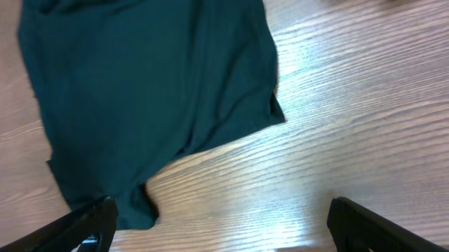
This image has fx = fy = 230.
**In gripper-forward terms, how far away is the black T-shirt located at column 151, row 69 from the tips in m? Digits only.**
0.367

**do i go right to grab the black T-shirt located at column 151, row 69?**
no

